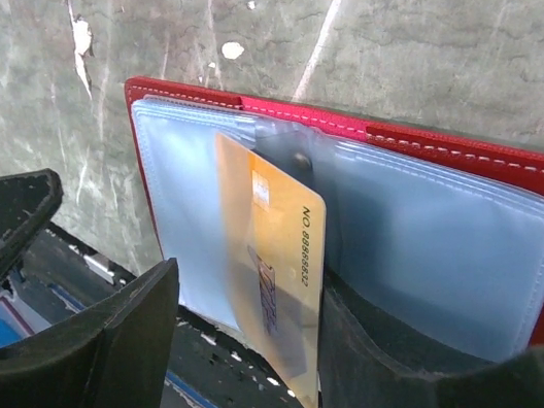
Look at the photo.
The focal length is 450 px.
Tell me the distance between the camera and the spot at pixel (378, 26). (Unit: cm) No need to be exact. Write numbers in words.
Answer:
Eleven centimetres
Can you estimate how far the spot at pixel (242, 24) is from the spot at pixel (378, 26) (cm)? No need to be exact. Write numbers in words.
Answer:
Four centimetres
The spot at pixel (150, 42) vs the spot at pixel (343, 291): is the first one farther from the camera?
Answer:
Yep
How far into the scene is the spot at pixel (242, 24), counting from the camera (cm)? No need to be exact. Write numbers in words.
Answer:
Thirteen centimetres
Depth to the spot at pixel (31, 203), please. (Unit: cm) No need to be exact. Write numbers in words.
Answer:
Sixteen centimetres
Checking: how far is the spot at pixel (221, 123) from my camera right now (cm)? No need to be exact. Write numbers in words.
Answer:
Fourteen centimetres
